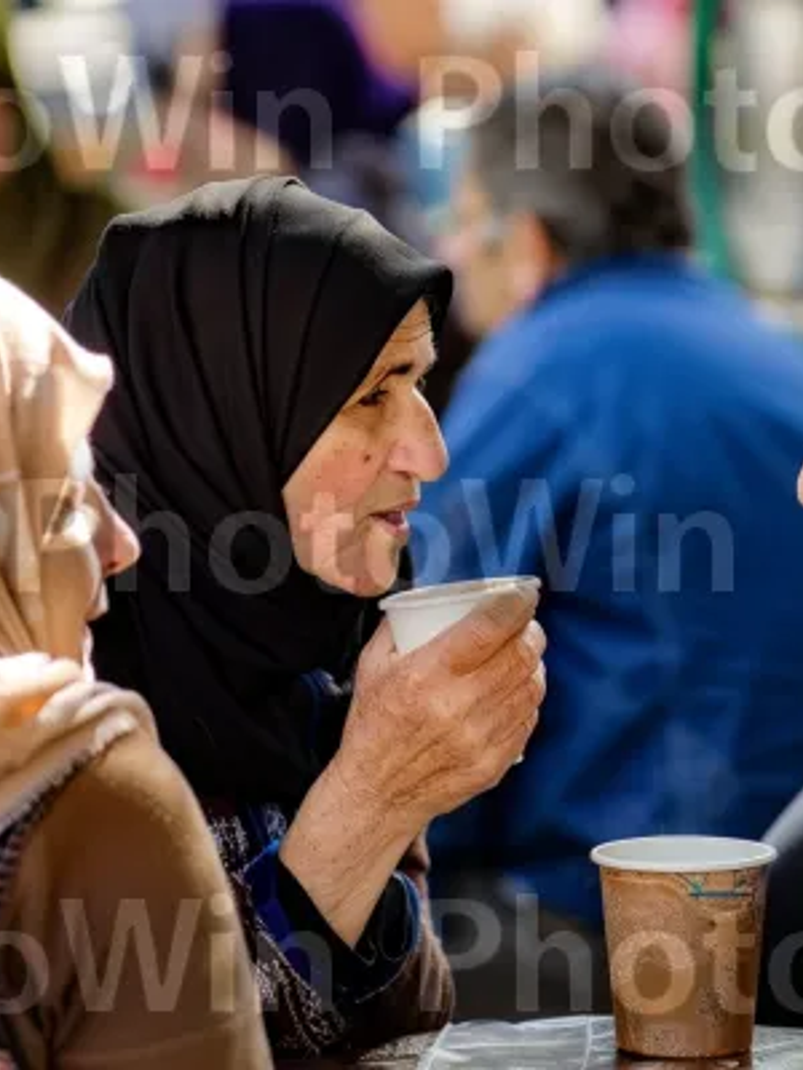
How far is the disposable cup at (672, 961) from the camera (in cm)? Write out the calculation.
Endpoints: (683, 835), (683, 1059)
Real span ≈ 19.8 cm
Apparent span = 1059 − 835 = 224 px
Focal length ≈ 4810 px
Distance from the camera = focal length × real span ÷ apparent span = 4810 × 19.8 ÷ 224 = 425.2 cm
